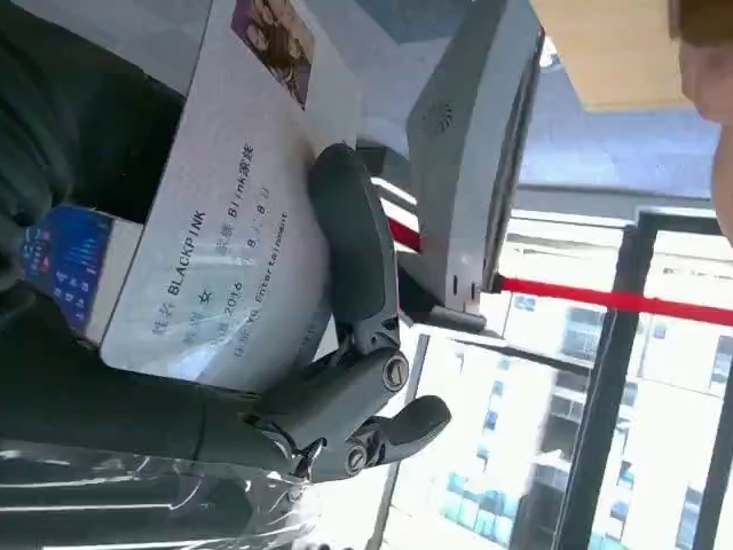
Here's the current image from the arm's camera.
Operator: What's the camera depth reading for point x=674, y=83? Give it in meters.
Robot: 0.46 m
Operator: What's the camera depth reading for point x=447, y=283? Give it in meters.
Robot: 1.20 m
Operator: Estimate how far from the lens point x=443, y=140 is. Give it in meters.
Robot: 1.28 m
Operator: Find the distance between point x=441, y=267 and the camera. Give it in meters.
Robot: 1.21 m
Operator: Need depth of point x=457, y=112 from the camera. Give it in meters.
Robot: 1.27 m
